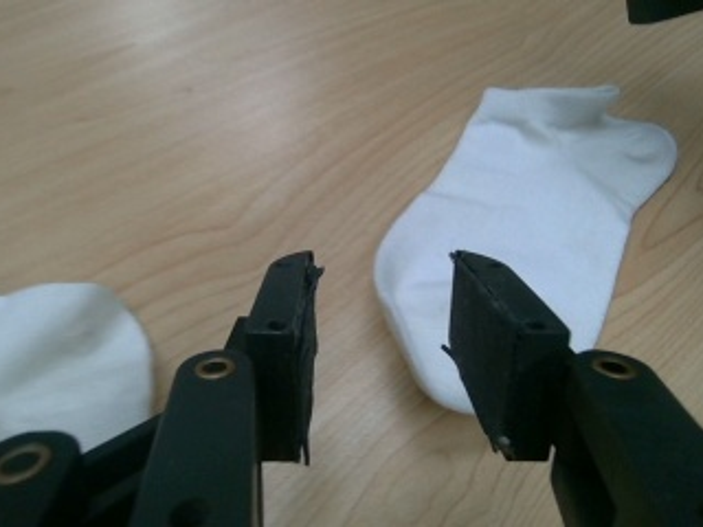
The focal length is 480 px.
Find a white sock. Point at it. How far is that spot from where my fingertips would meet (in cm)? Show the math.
Where the fingertips would meet: pixel (374, 295), depth: about 11.4 cm
White sock: pixel (554, 170), depth: about 21.6 cm
Ahead = object depth - fingertip depth = 21.6 - 11.4 = 10.2 cm
Right of the fingertips: about 9.1 cm
Down from the fingertips: about -5.0 cm
Total distance = sqrt(ahead^2 + right^2 + down^2) = sqrt(10.2^2 + 9.1^2 + (-5.0)^2) = 14.6 cm
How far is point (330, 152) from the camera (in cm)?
22.2
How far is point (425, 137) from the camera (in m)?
0.229
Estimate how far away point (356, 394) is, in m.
0.152
